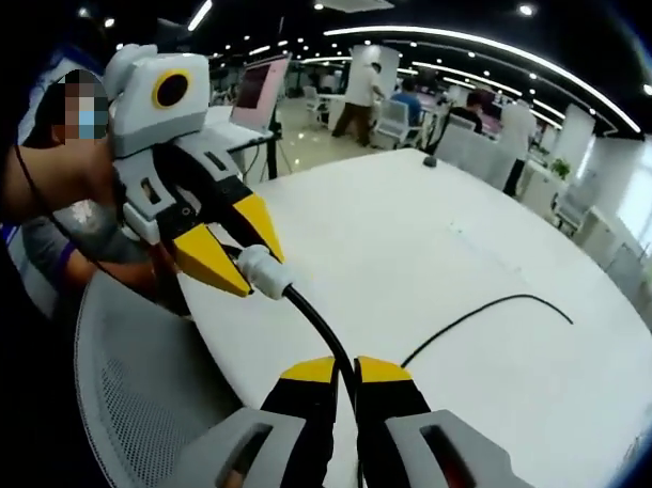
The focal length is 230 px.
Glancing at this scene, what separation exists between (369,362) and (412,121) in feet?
9.63

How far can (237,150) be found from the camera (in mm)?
518

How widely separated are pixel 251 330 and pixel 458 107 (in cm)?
278.2

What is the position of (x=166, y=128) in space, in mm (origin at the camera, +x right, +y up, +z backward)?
(-120, 85, -120)

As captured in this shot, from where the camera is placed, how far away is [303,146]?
326.1cm

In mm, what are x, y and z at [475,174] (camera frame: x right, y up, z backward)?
(769, 368, -949)

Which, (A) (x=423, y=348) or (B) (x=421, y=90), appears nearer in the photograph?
(A) (x=423, y=348)

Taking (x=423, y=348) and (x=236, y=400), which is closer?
(x=236, y=400)

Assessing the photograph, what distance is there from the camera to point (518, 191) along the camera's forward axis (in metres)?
2.21

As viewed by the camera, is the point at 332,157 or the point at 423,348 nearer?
the point at 423,348

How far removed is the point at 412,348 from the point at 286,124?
4793 millimetres

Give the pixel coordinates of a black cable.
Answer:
[319,323]

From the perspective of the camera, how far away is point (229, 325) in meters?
0.30

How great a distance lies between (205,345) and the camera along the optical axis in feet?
0.91

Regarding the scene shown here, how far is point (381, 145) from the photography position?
3.18 metres

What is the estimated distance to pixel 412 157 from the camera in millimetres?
973

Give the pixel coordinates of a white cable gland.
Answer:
(261, 269)

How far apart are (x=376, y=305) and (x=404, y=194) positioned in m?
0.43

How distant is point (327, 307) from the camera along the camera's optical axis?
0.34m
